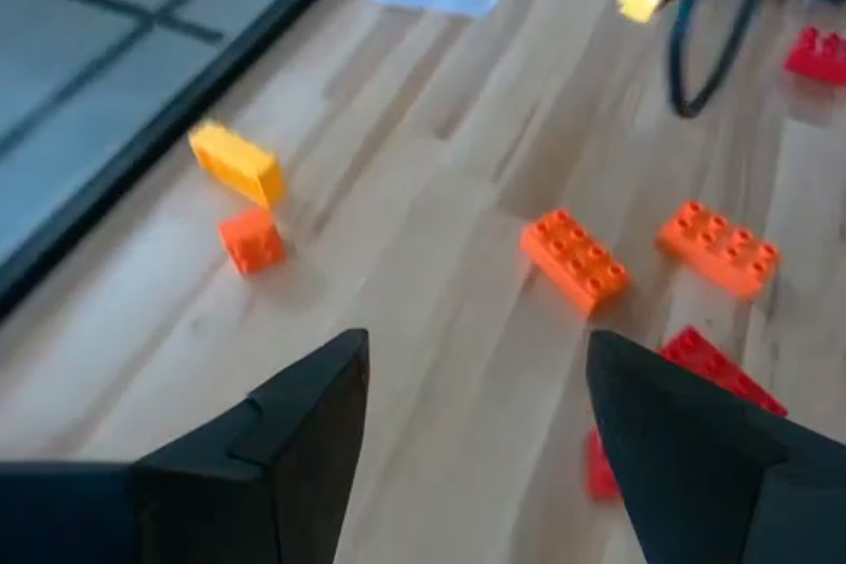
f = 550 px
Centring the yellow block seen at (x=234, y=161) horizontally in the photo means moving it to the right.
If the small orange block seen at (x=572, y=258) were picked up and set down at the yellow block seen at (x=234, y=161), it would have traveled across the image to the left.
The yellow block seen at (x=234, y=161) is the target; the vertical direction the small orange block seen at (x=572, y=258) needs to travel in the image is up.
